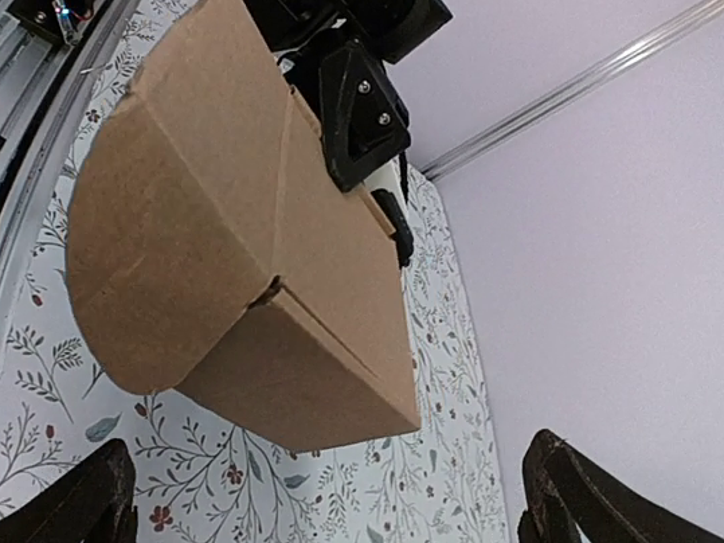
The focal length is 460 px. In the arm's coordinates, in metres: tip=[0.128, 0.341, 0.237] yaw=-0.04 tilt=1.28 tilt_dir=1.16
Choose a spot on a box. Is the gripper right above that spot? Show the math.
Box: at (233, 281)
Where the gripper would land: (31, 476)
Gap right in the image ≈ -0.029 m, after correcting for the viewing angle (in raw pixels, the point is right of the landing spot)
Gap up in the image ≈ 0.037 m
Image right, in the arm's axes = (cos(yaw), sin(yaw)) = (cos(-0.04), sin(-0.04)) = (0.999, -0.040)
Image up, in the arm's axes = (-sin(yaw), cos(yaw)) = (0.040, 0.999)
Move = gap right × image right + gap up × image up = -0.029 × (0.999, -0.040) + 0.037 × (0.040, 0.999) = (-0.027, 0.038) m
Target = tip + move = (0.128, 0.341) + (-0.027, 0.038) = (0.101, 0.379) m
Distance to move = √((-0.027)² + 0.038²) = 0.047 m
Lined up (within 0.02 m)? 0.047 ≥ 0.02, so no
